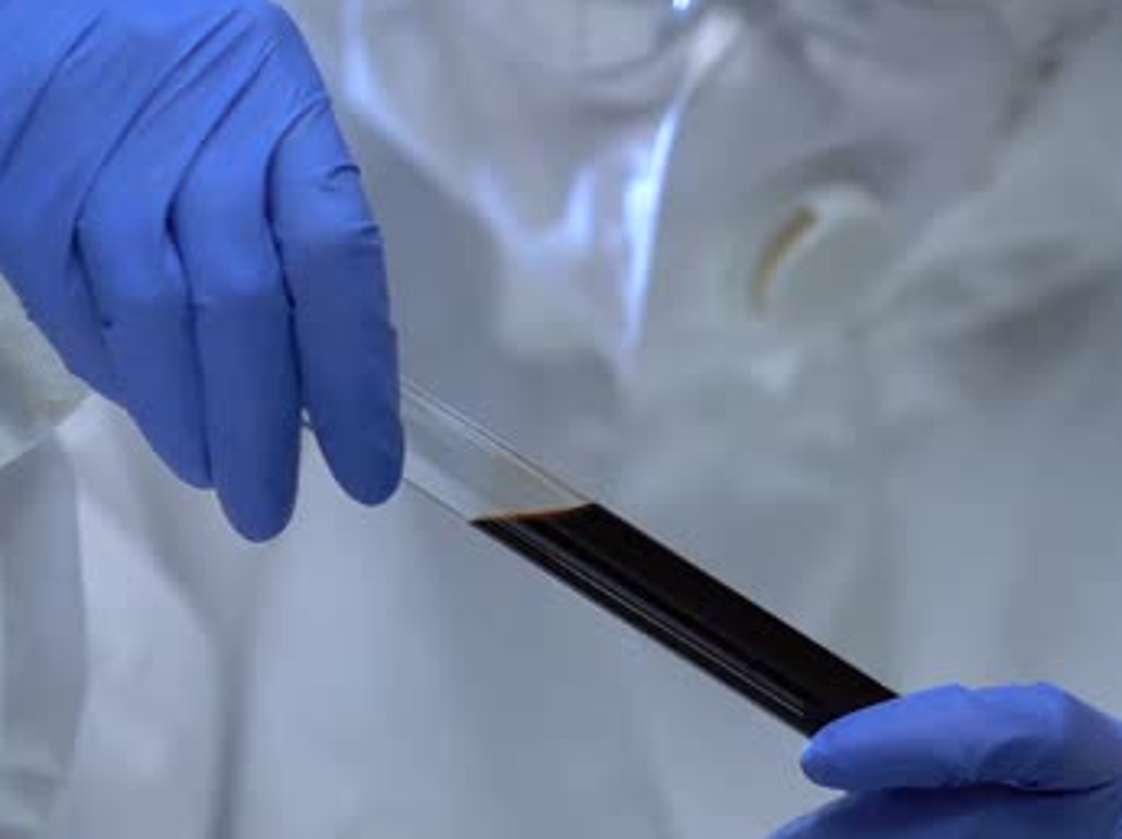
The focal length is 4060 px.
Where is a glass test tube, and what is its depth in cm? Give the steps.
Position in the image: (626, 570)
Endpoints: (404, 427), (860, 707)
Apparent size = sqrt((860 - 404)^2 + (707 - 427)^2) = 535 px
True size ≈ 10.0 cm
Distance = focal length * true size / apparent size = 4060 * 10.0 / 535 = 75.9 cm
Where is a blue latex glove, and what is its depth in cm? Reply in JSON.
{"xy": [115, 170], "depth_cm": 76.4}
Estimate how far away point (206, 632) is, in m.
0.94
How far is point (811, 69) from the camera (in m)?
0.92
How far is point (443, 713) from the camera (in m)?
0.94
